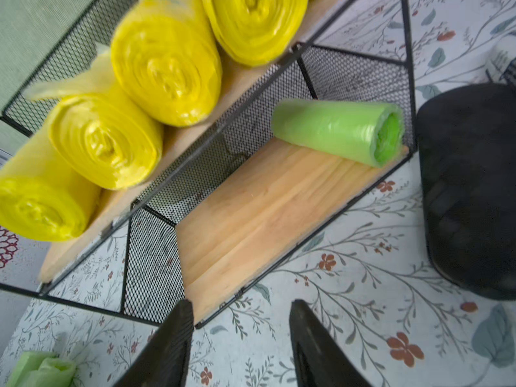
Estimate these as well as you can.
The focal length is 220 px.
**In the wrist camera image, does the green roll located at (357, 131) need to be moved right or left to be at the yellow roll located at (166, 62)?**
Left

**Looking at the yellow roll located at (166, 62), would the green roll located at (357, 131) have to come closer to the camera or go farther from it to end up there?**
Closer

